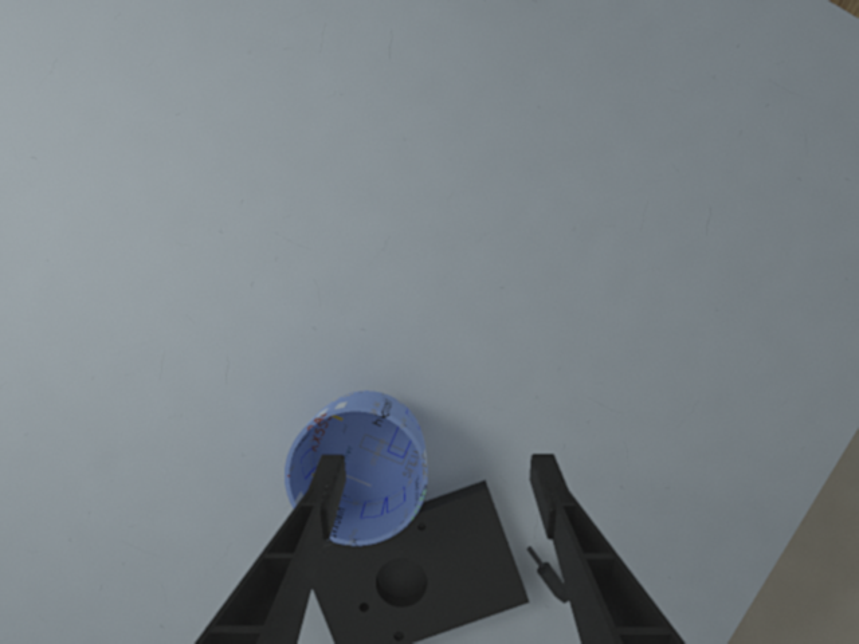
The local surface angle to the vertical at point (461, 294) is 90 deg.
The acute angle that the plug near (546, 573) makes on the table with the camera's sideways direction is 55 deg.
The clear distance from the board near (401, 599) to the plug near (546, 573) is 1.0 cm.
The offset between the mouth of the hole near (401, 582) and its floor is 1.0 cm.
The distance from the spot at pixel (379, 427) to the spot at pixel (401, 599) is 12.2 cm.
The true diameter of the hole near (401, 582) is 3.5 cm.
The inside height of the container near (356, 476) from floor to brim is 4.5 cm.
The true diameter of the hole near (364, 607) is 0.7 cm.
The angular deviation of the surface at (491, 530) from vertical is 90 deg.
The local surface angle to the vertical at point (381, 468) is 90 deg.
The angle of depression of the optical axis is 85 deg.
